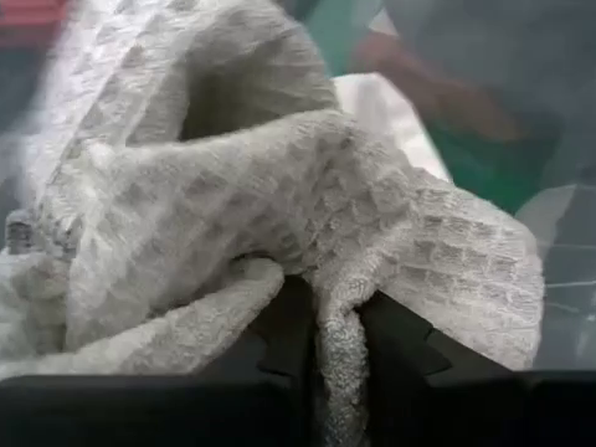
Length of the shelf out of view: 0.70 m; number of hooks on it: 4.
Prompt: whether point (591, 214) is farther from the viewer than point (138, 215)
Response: yes

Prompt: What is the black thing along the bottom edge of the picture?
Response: It is the gripper that the camera is looking over.

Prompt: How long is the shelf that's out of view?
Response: The shelf is 0.70 m long.

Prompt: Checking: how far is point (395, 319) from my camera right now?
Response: 77 mm

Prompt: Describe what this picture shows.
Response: A close-up from a gripper camera shows a pale textured cloth bunched up at the dark gripper jaws, with a blurry background of grey, green and reddish areas.

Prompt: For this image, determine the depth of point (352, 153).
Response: 94 mm

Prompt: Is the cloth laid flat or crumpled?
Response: Crumpled

